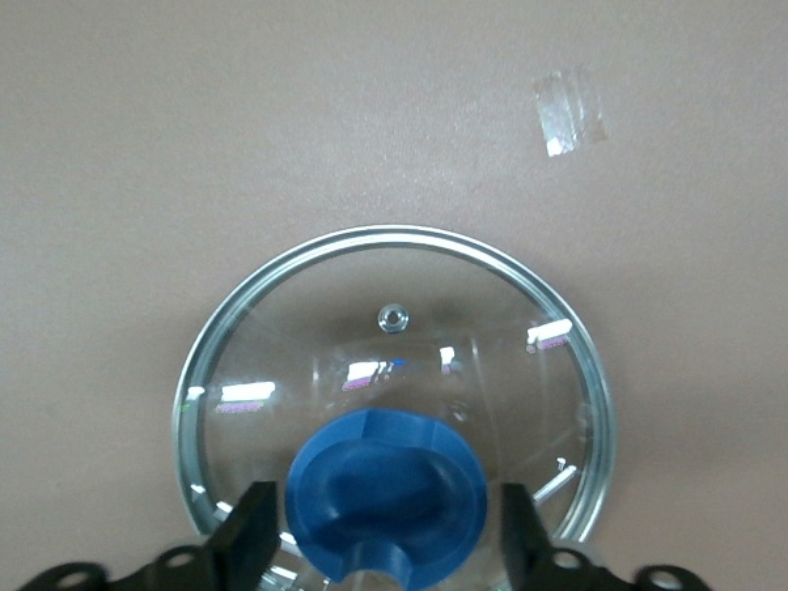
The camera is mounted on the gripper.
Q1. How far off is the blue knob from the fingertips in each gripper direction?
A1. Head 0.000m to the left, 0.003m up and 0.001m back.

